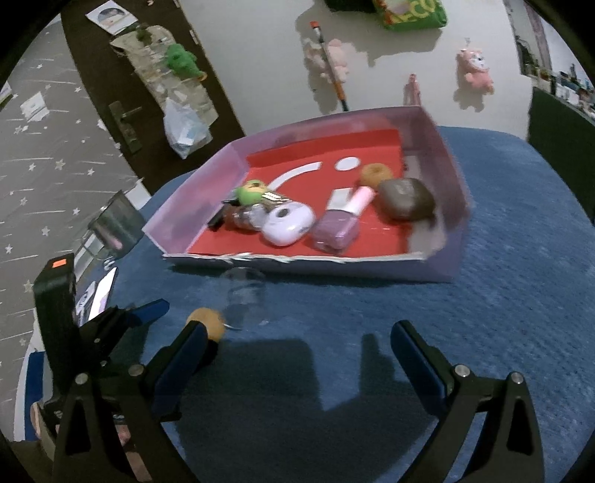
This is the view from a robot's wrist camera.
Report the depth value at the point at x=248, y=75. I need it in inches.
38.2
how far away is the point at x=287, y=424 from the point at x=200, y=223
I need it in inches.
11.1
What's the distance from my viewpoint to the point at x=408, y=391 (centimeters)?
10.5
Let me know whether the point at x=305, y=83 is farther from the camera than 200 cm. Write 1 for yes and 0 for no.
0
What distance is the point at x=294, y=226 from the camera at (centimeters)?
20.6
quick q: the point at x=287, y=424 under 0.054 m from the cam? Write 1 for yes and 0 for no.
0
